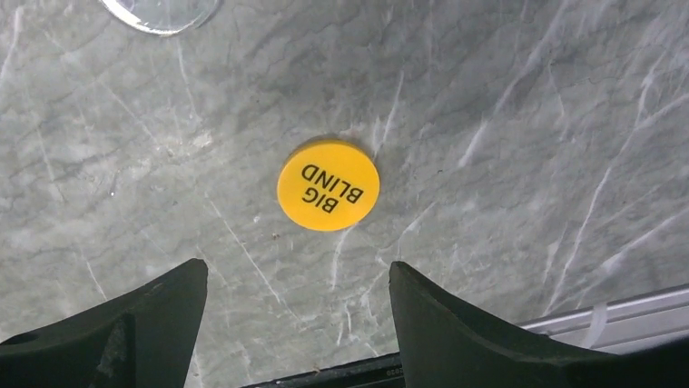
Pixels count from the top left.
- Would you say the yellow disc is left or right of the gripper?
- Right.
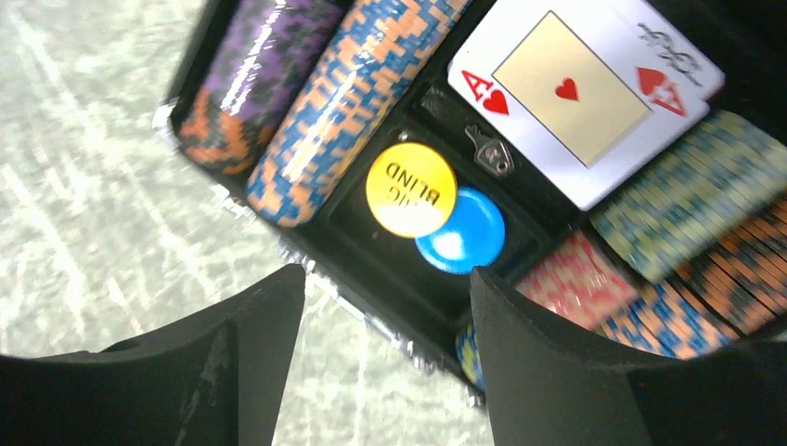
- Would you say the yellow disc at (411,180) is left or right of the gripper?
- Right.
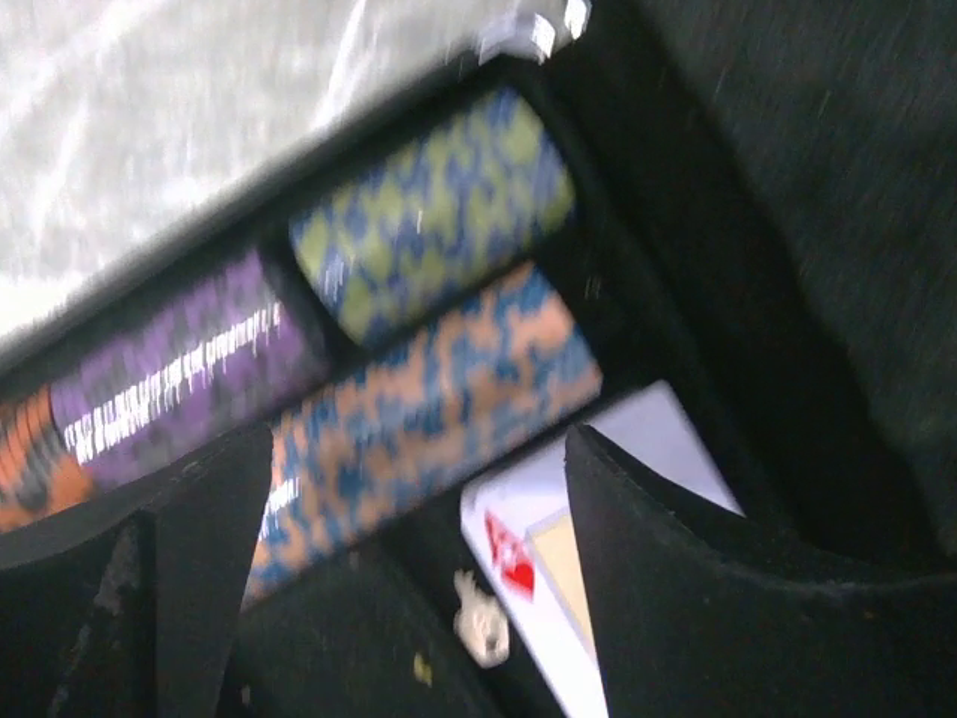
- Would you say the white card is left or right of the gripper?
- Right.
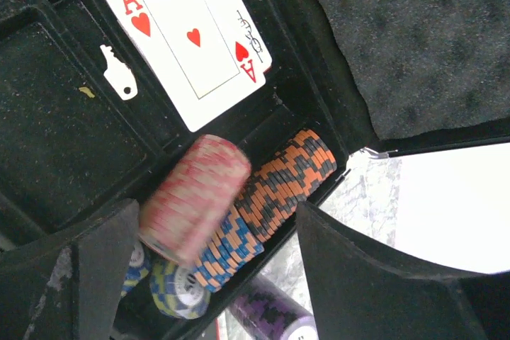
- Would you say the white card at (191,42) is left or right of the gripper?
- Left.
